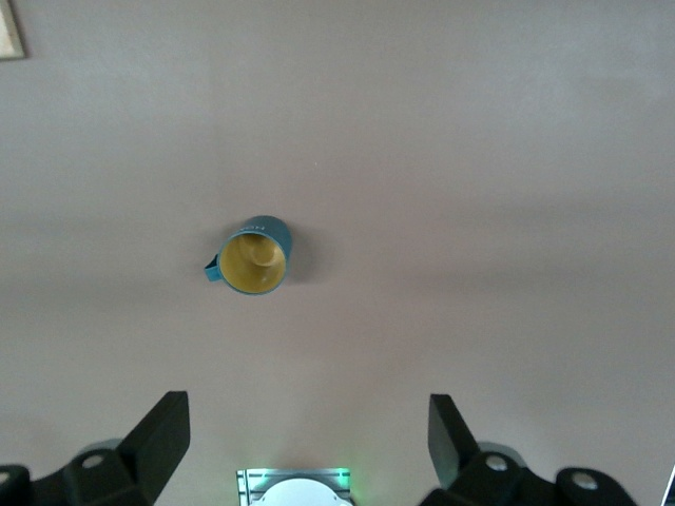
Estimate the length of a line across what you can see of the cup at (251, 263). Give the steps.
Actual span ≈ 11.6 cm
Edge pixels: (233, 288), (284, 221)
Span in the image = √((284 - 233)² + (288 - 221)²) = 84 px
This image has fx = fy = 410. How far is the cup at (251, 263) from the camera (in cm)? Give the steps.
Depth = focal length · actual span / span in the image = 410 · 11.6 / 84 = 56.6 cm
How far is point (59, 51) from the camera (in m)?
0.50
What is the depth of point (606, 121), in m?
0.53
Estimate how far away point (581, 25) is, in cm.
49.5
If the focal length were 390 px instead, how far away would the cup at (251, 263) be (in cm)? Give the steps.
Depth = focal length · actual span / span in the image = 390 · 11.6 / 84 = 53.9 cm
